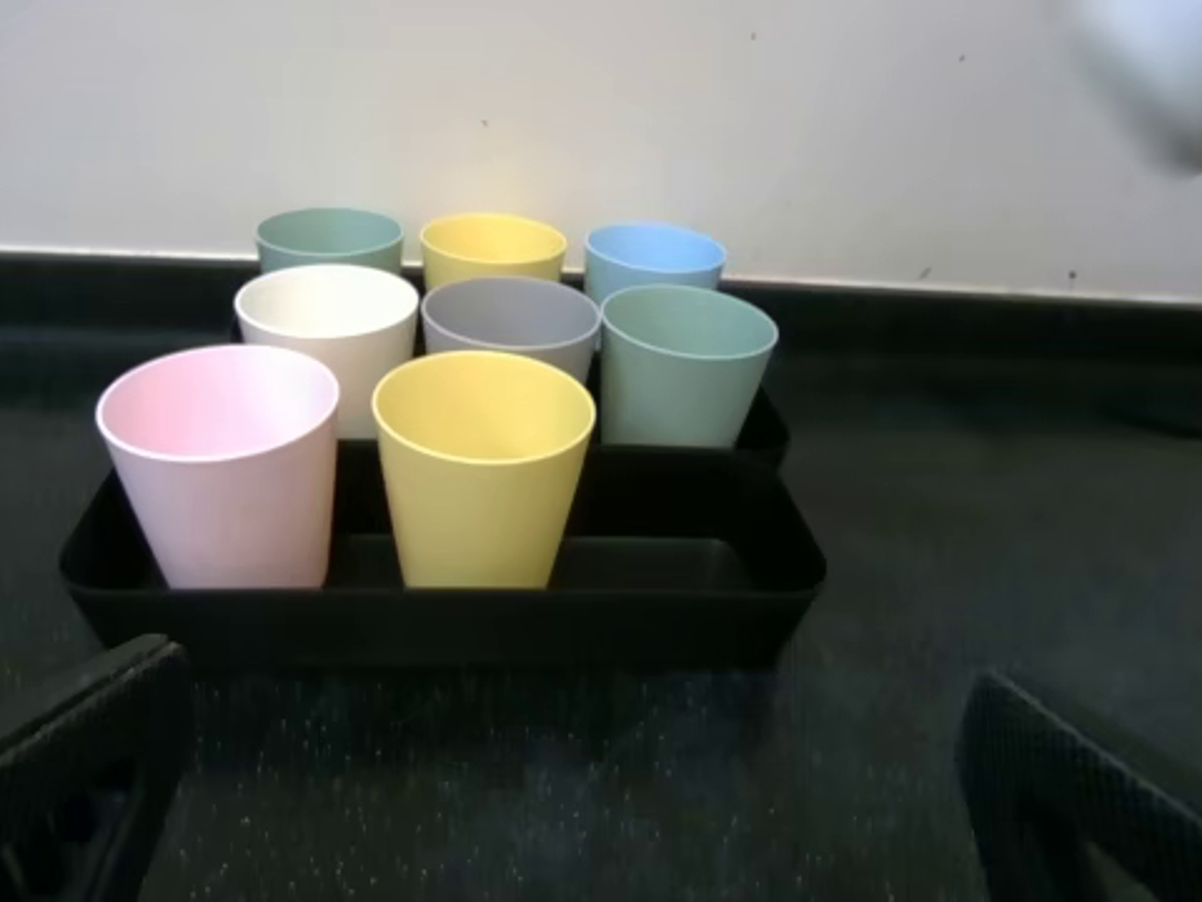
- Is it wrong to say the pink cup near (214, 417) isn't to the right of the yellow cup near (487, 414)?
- no
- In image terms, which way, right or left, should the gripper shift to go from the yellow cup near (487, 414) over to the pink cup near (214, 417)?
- left
